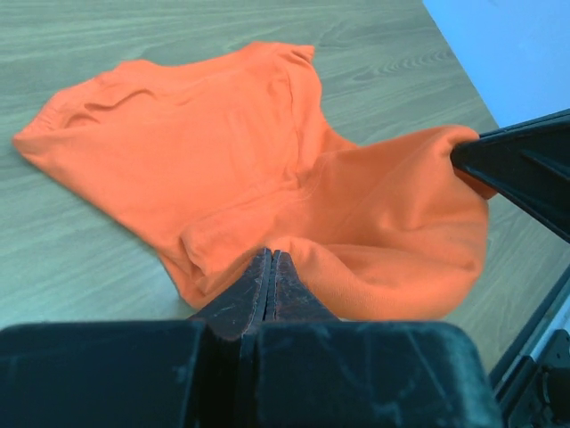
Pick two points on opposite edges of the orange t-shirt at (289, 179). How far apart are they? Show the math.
Physical size ~ 31.4 cm
Edge pixels: (29, 161), (490, 193)
Apparent size = sqrt((490 - 29)**2 + (193 - 161)**2) = 462 px
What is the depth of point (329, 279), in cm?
15.5
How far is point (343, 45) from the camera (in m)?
0.482
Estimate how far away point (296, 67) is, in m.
0.400
